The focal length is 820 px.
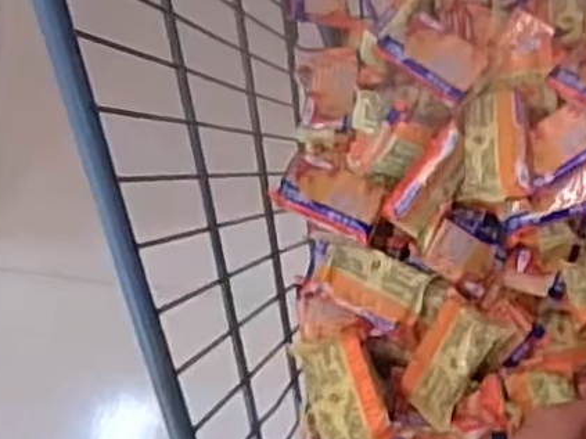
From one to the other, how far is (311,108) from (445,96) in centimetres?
10.5

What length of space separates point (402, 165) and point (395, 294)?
84 millimetres

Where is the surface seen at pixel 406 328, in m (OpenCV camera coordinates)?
(0.076, 0.071, 0.544)

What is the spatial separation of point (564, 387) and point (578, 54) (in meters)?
0.222

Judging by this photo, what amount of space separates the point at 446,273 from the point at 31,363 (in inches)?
43.13

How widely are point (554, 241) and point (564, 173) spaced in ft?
0.213

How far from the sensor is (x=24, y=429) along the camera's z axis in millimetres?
1560

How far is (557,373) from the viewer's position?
54.7 centimetres

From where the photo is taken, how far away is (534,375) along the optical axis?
55.2 cm

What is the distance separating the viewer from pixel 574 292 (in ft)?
1.804

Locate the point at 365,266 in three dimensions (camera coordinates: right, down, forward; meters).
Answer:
(0.048, 0.030, 0.542)

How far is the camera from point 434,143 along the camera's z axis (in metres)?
0.531

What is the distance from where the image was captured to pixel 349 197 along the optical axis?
1.792 feet

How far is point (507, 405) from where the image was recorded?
55.6 centimetres

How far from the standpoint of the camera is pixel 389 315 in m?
0.541

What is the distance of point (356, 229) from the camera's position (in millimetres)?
539

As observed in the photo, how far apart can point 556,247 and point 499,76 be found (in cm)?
12.8

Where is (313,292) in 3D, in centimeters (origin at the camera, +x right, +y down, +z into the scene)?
(1.6, 4.6, 54.7)
